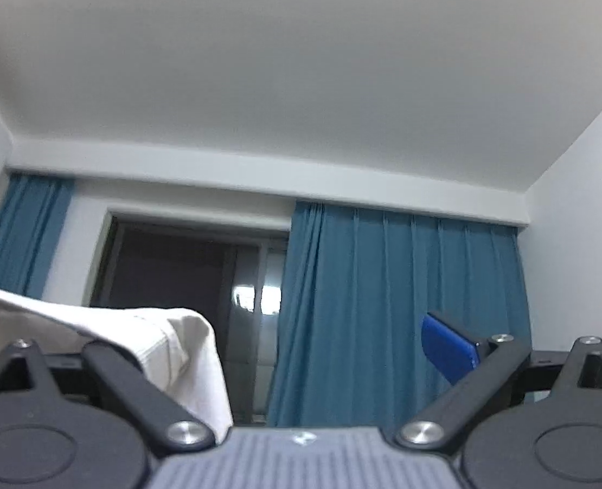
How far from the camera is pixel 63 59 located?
4.660ft

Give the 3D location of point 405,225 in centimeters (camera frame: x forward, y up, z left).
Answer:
(221.1, 10.6, -59.0)

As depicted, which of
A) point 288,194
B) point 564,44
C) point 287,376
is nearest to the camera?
point 564,44

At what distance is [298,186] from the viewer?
2050 mm

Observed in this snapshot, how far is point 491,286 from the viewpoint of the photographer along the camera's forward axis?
2094 mm

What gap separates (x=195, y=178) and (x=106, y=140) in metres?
0.59

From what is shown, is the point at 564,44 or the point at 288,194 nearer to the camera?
the point at 564,44

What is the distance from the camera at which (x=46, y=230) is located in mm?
1995

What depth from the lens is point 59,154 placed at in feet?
6.48

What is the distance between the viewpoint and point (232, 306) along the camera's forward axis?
2150 millimetres

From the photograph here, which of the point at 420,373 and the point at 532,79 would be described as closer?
the point at 532,79

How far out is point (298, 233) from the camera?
6.991 ft

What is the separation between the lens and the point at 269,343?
2084 millimetres

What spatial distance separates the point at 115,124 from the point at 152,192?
0.49 metres

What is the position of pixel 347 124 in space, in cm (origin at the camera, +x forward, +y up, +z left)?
(179.1, 55.3, -21.6)

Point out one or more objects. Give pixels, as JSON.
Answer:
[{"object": "white garment", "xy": [170, 340]}]

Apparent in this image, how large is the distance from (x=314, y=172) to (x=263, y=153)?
0.928 ft

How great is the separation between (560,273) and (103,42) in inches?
94.69
